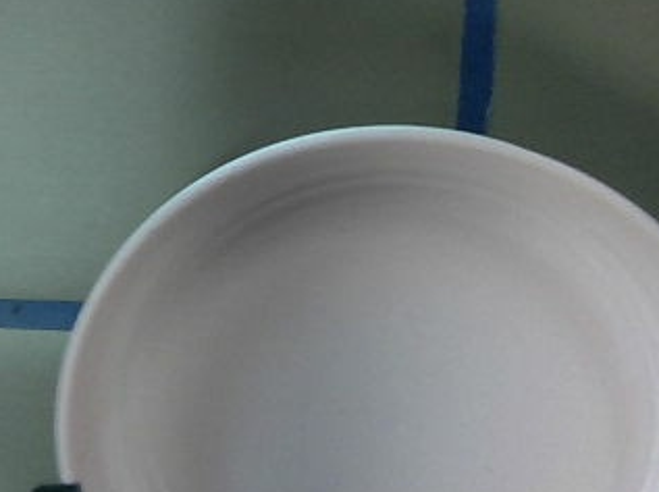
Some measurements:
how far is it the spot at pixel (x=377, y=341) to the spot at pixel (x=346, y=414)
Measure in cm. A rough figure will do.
3 centimeters
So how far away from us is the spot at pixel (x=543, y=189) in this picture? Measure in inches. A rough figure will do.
10 inches
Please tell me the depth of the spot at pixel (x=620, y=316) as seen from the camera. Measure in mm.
289 millimeters
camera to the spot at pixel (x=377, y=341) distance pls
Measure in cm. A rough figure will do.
30 centimeters
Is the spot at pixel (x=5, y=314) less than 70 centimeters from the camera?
Yes
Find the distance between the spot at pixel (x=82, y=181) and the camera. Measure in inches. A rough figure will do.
12 inches
